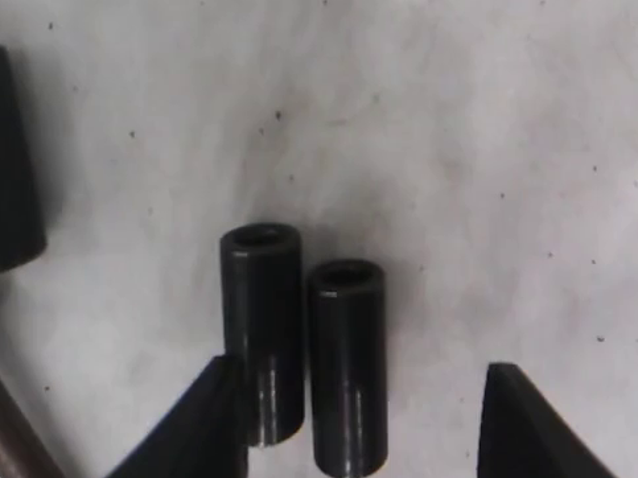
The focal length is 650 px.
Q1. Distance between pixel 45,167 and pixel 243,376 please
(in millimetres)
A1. 58

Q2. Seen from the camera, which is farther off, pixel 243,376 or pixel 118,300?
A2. pixel 118,300

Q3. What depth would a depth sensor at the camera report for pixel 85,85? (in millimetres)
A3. 130

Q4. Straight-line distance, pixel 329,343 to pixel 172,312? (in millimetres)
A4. 38

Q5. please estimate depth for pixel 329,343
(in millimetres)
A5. 129

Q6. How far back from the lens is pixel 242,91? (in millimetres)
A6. 131

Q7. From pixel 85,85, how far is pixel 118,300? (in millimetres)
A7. 46

